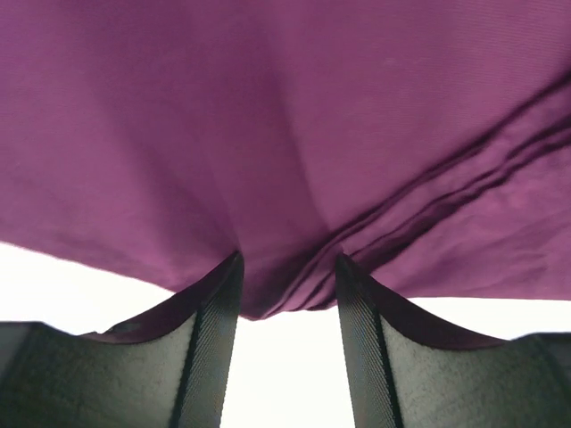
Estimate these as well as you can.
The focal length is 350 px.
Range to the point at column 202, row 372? 8.7 centimetres
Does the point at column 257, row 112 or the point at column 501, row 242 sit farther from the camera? The point at column 501, row 242
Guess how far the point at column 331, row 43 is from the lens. 9.7 centimetres
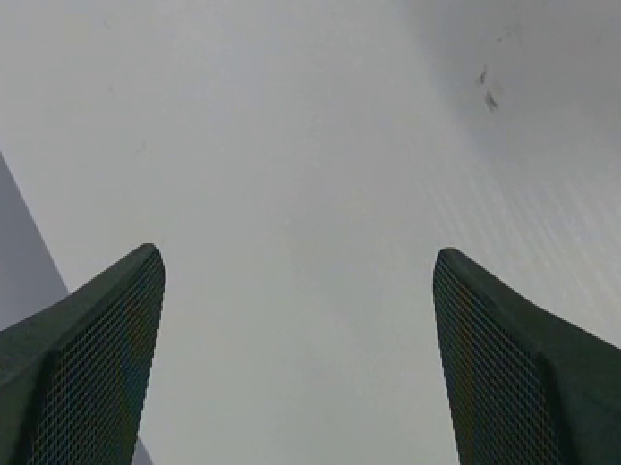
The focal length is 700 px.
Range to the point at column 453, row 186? 24.4 centimetres
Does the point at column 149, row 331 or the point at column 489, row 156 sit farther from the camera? The point at column 489, row 156
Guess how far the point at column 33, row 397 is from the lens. 7.8 centimetres
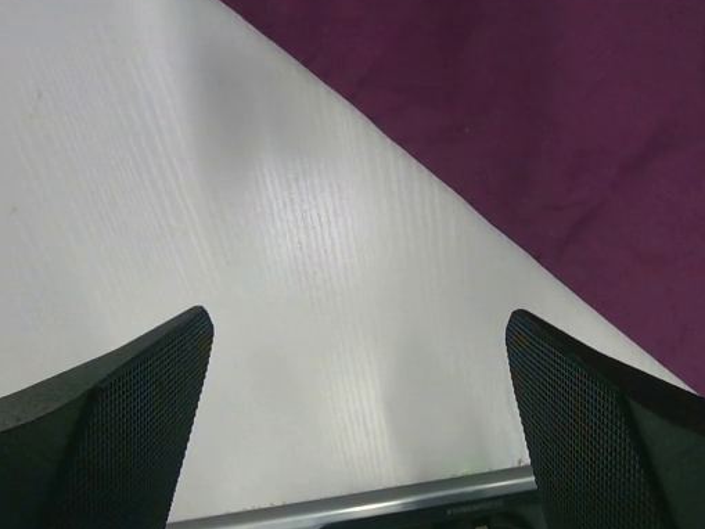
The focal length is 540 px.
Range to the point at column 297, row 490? 31.6 centimetres
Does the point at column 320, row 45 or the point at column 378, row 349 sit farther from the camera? The point at column 378, row 349
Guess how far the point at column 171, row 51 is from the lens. 20.7 centimetres
